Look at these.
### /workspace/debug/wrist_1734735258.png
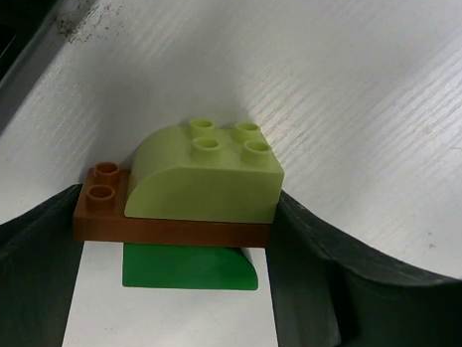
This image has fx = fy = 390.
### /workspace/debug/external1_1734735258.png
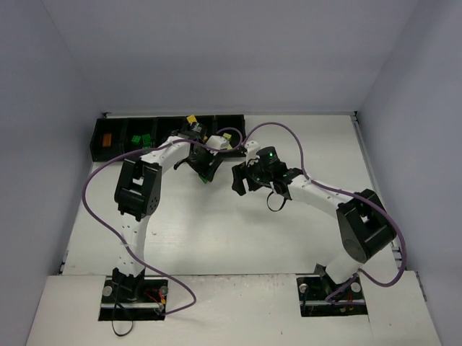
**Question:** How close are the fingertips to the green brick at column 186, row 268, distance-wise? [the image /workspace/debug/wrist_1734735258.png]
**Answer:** The fingertips are 0.031 m from the green brick at column 186, row 268.

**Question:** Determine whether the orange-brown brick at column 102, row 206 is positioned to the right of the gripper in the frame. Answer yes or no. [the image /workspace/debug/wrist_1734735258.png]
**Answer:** No.

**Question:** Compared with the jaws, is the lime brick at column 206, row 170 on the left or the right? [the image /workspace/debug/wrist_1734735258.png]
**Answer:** Right.

